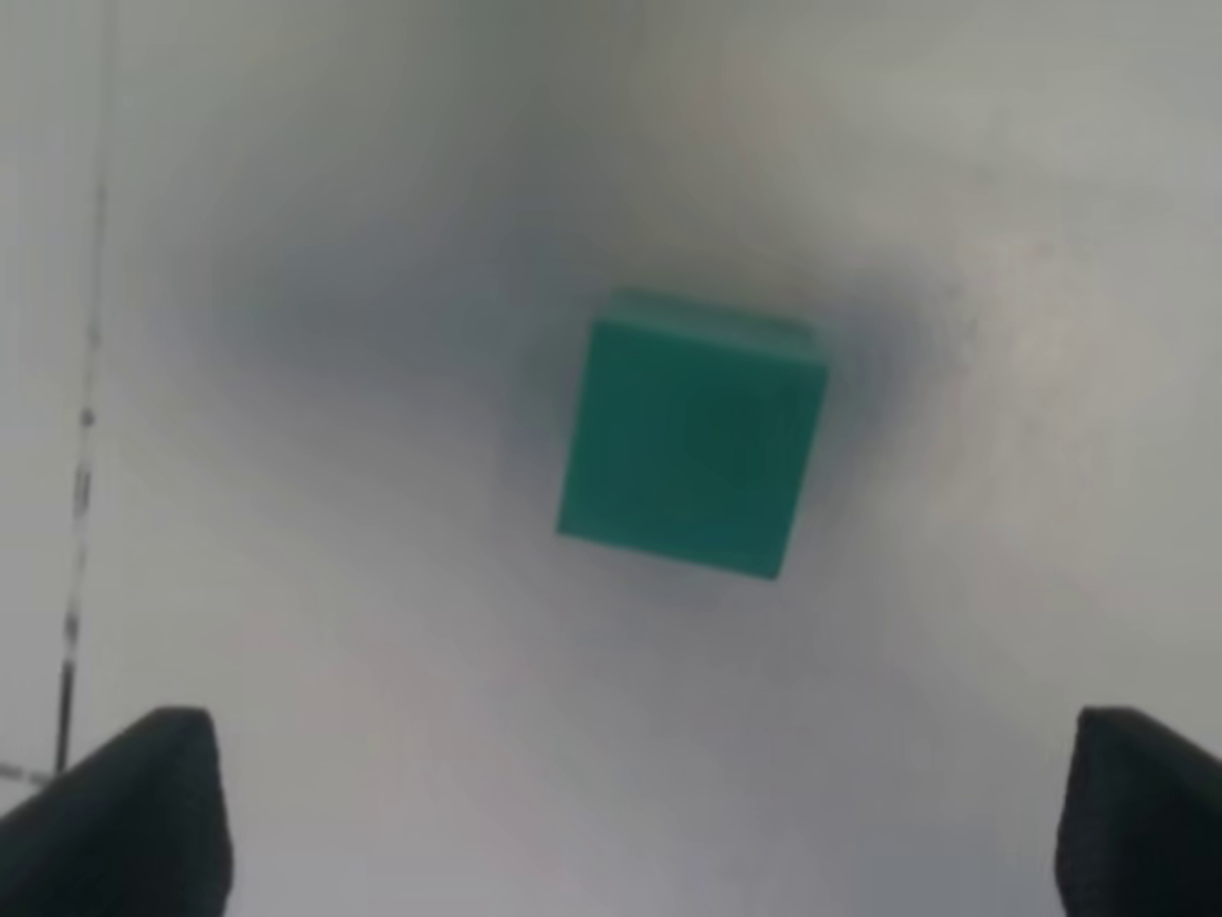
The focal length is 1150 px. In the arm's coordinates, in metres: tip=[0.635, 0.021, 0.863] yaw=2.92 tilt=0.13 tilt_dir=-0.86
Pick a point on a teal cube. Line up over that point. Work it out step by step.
Teal cube: pixel (701, 396)
Spot straight below the gripper: (688, 479)
Gap right in the image ~ 0.003 m
Gap up in the image ~ 0.015 m
Image right, in the arm's axes = (cos(yaw), sin(yaw)) = (cos(2.92), sin(2.92)) = (-0.976, 0.220)
Image up, in the arm's axes = (-sin(yaw), cos(yaw)) = (-0.220, -0.976)
Move = gap right * image right + gap up * image up = 0.003 * (-0.976, 0.220) + 0.015 * (-0.220, -0.976) = (-0.006, -0.014) m
Goal = tip + move = (0.635, 0.021) + (-0.006, -0.014) = (0.629, 0.007) m
Distance to move = sqrt((-0.006)**2 + (-0.014)**2) = 0.015 m
Lined up before the move (within 0.02 m)? 0.015 < 0.02, so yes
